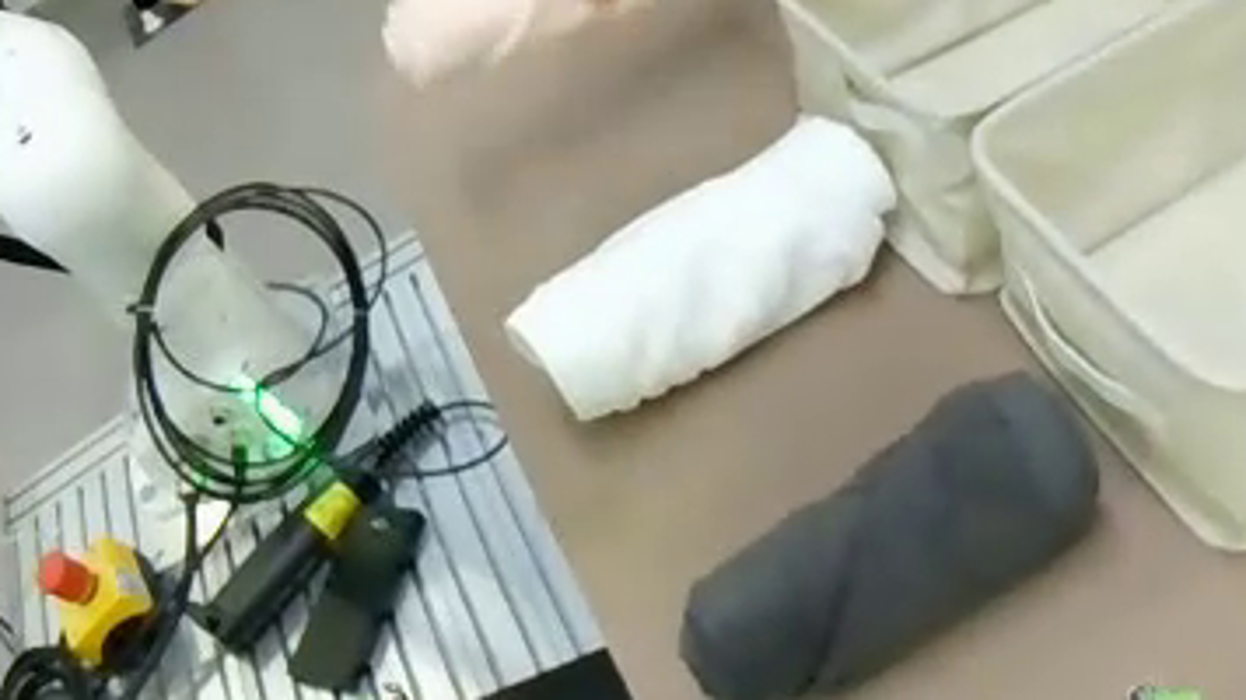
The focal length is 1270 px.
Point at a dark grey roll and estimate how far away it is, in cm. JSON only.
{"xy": [964, 512], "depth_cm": 57.2}
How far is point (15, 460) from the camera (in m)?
2.367
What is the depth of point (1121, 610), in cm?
59.2
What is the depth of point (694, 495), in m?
0.706
